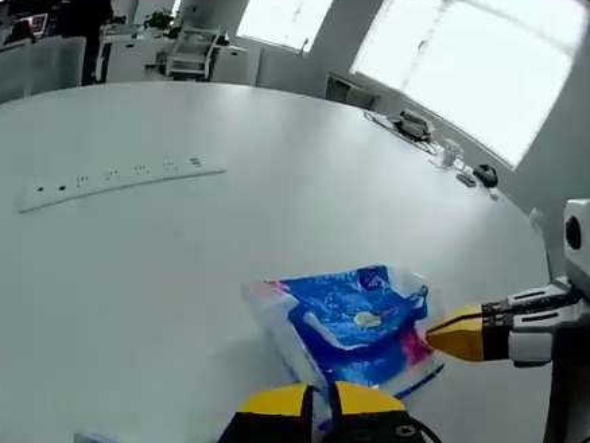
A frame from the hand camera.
quick check: the white table at x=125, y=288 or the white power strip at x=117, y=181 closer to cam? Use a full sentence. Of the white table at x=125, y=288 and the white power strip at x=117, y=181, the shallower in depth is the white table.
quick check: the blue plastic packet at x=354, y=322 or the spot at x=358, y=379 closer to cam? Use a full sentence. Of the blue plastic packet at x=354, y=322 and the spot at x=358, y=379, the shallower in depth is the spot at x=358, y=379.
quick check: the spot at x=450, y=100 or the spot at x=182, y=197 closer to cam? Use a full sentence. Of the spot at x=450, y=100 and the spot at x=182, y=197, the shallower in depth is the spot at x=182, y=197.
